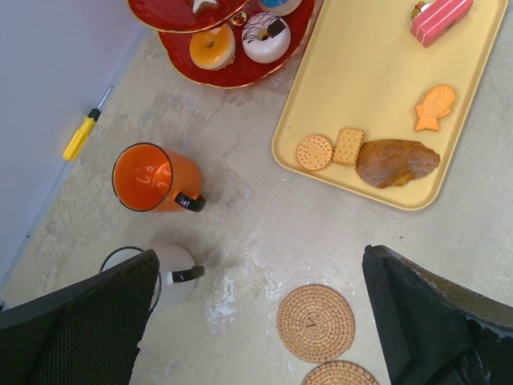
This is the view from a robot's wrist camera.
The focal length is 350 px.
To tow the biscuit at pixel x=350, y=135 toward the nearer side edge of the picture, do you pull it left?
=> no
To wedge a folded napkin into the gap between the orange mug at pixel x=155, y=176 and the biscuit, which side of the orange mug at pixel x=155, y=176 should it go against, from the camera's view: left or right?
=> right
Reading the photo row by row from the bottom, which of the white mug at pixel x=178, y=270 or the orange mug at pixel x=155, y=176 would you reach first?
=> the white mug
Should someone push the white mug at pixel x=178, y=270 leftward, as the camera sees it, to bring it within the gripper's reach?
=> no
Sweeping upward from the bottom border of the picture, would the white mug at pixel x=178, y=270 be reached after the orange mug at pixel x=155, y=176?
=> no
